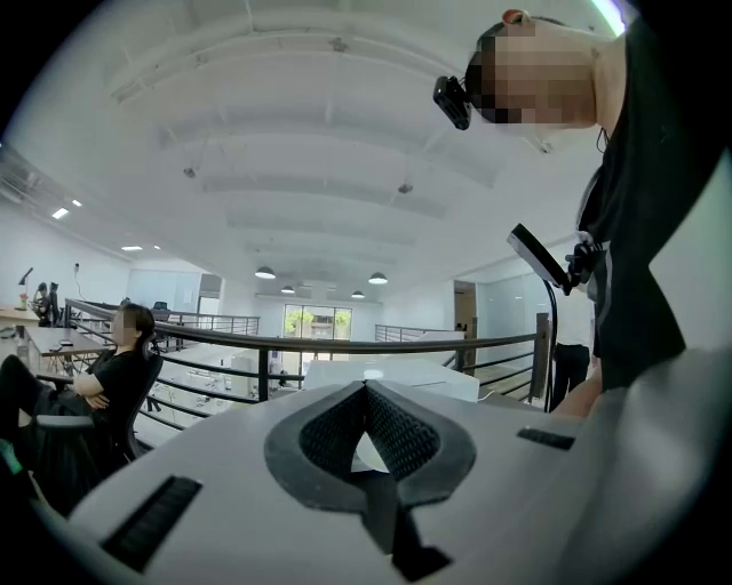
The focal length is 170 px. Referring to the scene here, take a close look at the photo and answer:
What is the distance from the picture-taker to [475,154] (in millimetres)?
2198

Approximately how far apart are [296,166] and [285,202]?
1.23 meters

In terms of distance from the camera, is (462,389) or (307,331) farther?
(307,331)

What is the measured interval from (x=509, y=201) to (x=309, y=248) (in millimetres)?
5752

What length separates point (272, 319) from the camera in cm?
723.4

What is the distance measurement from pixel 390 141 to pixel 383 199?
1.59m

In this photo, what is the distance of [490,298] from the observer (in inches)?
189.38

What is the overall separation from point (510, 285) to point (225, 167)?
7600 mm

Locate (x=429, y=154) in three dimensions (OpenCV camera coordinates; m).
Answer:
(1.060, -2.356, 2.353)

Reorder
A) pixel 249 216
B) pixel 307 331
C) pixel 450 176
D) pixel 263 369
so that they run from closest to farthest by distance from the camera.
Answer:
pixel 263 369 < pixel 450 176 < pixel 249 216 < pixel 307 331

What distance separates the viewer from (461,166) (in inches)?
97.51

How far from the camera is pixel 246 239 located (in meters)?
4.93

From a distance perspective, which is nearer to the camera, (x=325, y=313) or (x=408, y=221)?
(x=408, y=221)

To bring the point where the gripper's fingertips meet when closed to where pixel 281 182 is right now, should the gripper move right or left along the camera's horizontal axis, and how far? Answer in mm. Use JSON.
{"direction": "left", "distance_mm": 1844}

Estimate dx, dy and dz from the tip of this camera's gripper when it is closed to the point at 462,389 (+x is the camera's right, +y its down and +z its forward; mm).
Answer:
(250, 202, 285)

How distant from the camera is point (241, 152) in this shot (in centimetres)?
221.8

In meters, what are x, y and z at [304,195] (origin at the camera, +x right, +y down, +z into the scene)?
(-1.440, -2.301, 3.595)

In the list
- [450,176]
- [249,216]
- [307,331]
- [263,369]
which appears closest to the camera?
[263,369]

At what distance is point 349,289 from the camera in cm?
822.9

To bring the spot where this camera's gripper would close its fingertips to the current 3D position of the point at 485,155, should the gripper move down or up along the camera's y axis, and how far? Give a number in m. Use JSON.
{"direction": "up", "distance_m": 2.459}

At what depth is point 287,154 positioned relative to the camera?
2.48 meters

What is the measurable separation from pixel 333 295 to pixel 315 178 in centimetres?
552.7

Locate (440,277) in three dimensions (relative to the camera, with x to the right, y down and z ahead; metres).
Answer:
(1.991, -0.459, 4.404)

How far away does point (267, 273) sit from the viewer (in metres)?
4.33

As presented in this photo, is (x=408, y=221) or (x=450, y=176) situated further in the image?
(x=408, y=221)

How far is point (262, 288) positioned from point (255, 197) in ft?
15.67

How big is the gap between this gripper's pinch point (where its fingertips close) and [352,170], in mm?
3783
